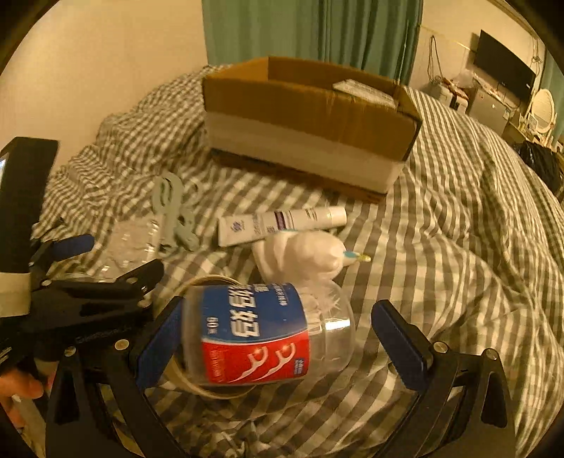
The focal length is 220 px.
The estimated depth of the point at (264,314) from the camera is 3.8 inches.
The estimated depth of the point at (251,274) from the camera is 6.7 inches.
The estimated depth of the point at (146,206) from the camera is 8.8 inches.
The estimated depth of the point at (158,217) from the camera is 7.5 inches.
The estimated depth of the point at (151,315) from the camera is 3.9 inches.
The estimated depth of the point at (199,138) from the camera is 12.4 inches.
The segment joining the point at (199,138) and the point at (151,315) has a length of 12.0 inches.
